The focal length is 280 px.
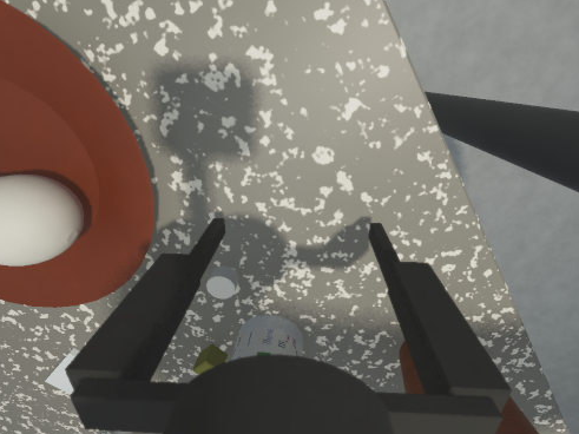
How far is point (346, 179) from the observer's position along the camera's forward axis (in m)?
0.186

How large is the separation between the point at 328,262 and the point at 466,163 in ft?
3.212

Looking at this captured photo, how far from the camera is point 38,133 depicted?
184 mm

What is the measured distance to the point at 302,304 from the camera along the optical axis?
0.242 meters

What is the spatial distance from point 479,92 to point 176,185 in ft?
3.361

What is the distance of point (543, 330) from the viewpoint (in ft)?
4.221

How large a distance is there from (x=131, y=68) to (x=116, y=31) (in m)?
0.020

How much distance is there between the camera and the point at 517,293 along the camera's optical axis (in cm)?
119.9

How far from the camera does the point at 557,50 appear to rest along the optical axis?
30.28 inches

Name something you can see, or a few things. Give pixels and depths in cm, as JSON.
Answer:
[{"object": "cap", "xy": [223, 282], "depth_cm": 22.0}, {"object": "block", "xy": [209, 359], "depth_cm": 25.9}, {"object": "bulb", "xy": [5, 214], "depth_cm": 15.4}, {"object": "plate", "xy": [26, 125], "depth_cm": 18.2}]

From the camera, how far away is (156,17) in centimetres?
14.9

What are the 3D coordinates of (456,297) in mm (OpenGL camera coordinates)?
(137, -64, -226)

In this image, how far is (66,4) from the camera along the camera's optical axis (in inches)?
5.91

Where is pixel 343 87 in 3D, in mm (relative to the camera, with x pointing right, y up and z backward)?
(33, 78, -159)
